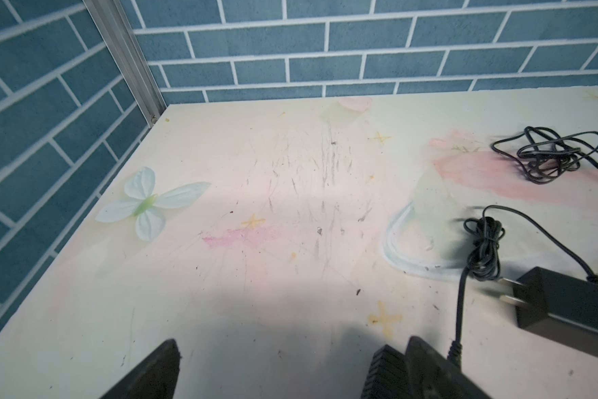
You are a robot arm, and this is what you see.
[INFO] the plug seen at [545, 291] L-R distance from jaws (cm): right: 16.3
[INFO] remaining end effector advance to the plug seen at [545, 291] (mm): 46
